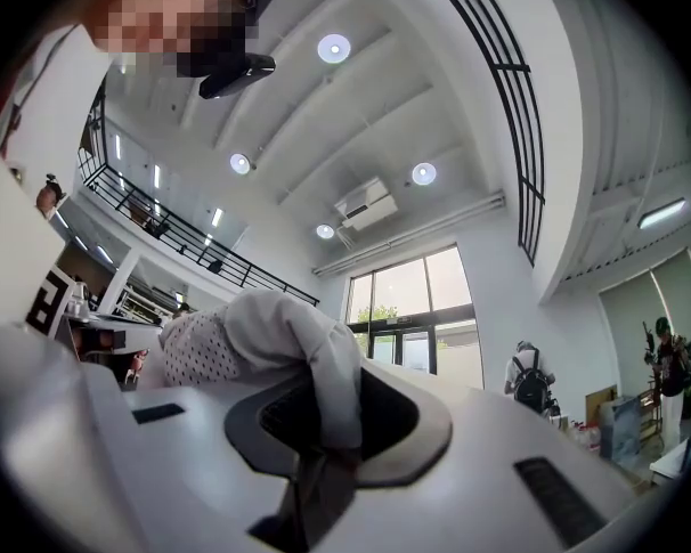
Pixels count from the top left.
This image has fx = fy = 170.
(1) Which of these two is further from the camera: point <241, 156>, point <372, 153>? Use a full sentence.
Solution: Ranking point <241, 156> and point <372, 153> by depth, the farther comes out as point <372, 153>.
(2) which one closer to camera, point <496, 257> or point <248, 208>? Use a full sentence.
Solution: The nearer to the camera, of point <496, 257> and point <248, 208>, is point <496, 257>.
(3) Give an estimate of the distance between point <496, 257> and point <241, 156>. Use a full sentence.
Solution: The real-world distance between point <496, 257> and point <241, 156> is approximately 604 centimetres.
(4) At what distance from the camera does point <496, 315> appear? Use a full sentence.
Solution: Looking through the camera, point <496, 315> is about 254 centimetres away.
